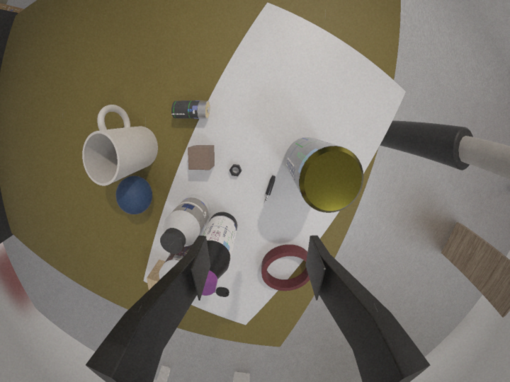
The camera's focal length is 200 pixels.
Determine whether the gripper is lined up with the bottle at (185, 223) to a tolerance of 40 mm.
no
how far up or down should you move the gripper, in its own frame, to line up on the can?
35 mm up
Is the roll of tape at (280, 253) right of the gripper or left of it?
right
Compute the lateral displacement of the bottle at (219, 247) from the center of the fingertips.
46 mm left
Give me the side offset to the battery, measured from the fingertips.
90 mm left
